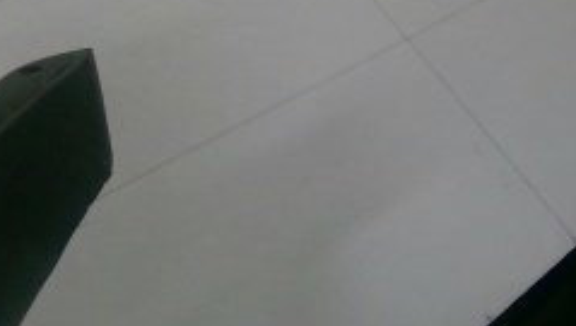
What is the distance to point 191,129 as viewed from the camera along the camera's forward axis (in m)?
0.195

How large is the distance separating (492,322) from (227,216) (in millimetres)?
98

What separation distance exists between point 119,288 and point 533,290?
142 mm

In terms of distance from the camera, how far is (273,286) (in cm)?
17.6

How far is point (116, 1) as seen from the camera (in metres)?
0.213

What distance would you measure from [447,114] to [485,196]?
0.037m

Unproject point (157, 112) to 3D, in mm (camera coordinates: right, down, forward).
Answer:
(-47, -19, 196)

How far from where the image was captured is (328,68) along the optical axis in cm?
21.4

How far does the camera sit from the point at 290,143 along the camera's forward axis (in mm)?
198

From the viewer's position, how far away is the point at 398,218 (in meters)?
0.191

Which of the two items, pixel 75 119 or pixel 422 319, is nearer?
pixel 75 119

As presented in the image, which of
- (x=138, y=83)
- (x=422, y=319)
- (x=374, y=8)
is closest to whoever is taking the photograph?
(x=422, y=319)

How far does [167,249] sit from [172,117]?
0.049 metres

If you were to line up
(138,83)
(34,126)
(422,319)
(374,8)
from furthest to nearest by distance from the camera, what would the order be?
(374,8) > (138,83) > (422,319) > (34,126)

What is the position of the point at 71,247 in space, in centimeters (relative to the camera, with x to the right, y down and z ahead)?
(-6.8, 2.6, 17.3)

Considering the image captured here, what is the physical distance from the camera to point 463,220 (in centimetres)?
19.5

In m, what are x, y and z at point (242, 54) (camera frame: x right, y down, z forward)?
(-0.018, -0.044, 0.211)

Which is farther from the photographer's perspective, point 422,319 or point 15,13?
point 15,13

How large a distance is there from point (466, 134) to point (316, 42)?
7.3cm

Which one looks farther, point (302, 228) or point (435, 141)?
point (435, 141)

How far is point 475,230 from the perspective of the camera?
0.194 m

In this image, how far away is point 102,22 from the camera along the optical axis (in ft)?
0.683
